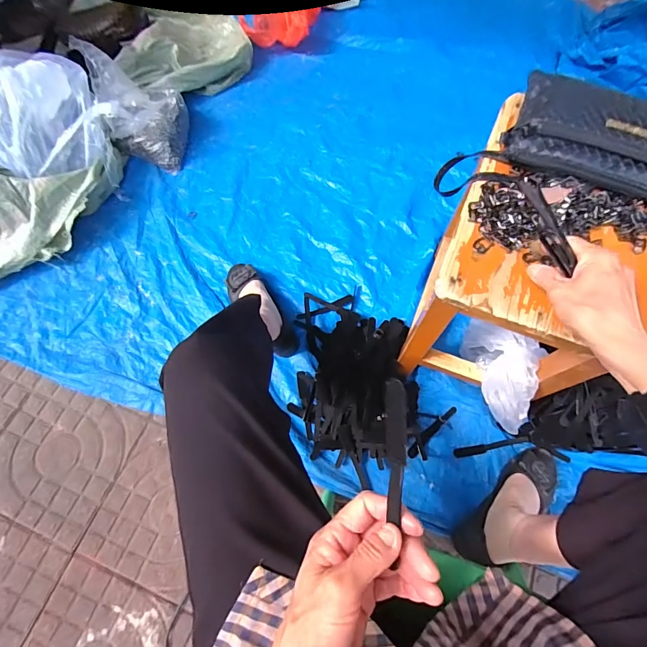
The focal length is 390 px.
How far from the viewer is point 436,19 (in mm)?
1166

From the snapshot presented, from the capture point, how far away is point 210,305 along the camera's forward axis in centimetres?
84.8

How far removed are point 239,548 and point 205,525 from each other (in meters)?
0.04

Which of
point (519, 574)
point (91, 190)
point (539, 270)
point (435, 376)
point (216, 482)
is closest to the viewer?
point (216, 482)

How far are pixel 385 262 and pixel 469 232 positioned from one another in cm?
43.8

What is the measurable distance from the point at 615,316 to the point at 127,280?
34.75 inches

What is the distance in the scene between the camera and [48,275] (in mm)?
872

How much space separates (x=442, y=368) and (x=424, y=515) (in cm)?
27.1

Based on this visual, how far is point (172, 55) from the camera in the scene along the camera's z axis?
1050 mm

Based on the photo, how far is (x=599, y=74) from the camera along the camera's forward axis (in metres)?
1.04

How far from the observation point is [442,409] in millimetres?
755

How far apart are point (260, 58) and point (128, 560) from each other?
129.8 centimetres

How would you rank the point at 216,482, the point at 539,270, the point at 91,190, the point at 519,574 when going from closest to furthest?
the point at 216,482 < the point at 539,270 < the point at 519,574 < the point at 91,190

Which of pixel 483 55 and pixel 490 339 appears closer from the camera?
pixel 490 339

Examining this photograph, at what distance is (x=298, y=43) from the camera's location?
43.48 inches

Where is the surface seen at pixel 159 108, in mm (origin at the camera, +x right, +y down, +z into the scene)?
(-403, -526, 945)

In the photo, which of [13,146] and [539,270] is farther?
[13,146]

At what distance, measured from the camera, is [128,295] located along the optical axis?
33.87 inches

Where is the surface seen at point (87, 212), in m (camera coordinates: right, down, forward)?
(-0.542, -0.255, 0.888)

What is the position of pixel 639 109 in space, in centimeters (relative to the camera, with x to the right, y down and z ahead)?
(35.2, -23.8, 43.0)

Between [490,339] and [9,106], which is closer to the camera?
[490,339]

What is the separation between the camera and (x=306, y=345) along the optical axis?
80.9cm

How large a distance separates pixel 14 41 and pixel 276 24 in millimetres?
731
